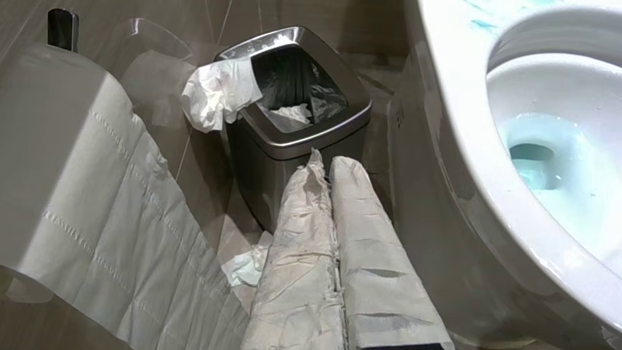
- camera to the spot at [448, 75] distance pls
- It's about 49.8 centimeters away.
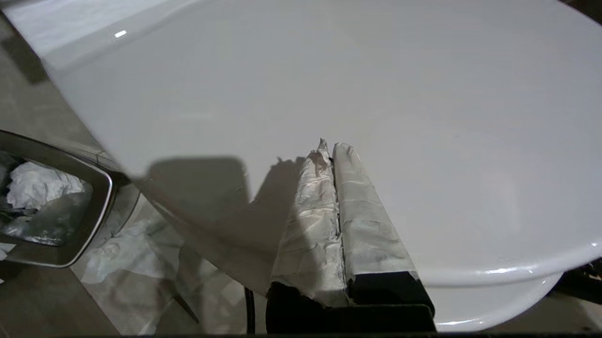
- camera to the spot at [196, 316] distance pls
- It's about 82.6 centimeters away.
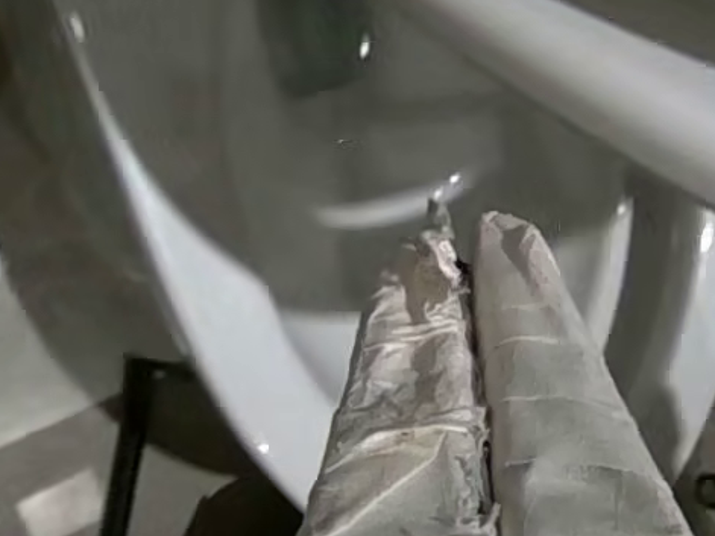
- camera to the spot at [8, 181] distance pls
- It's about 84.2 centimeters away.
